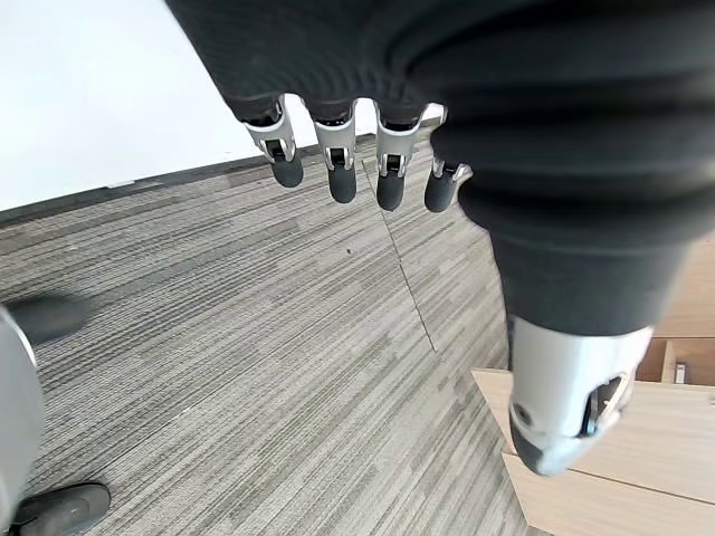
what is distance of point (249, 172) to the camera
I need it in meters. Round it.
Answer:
Close to 0.71 m.
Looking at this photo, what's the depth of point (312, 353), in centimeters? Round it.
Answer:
Roughly 75 cm.
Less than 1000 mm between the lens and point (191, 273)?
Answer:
Yep
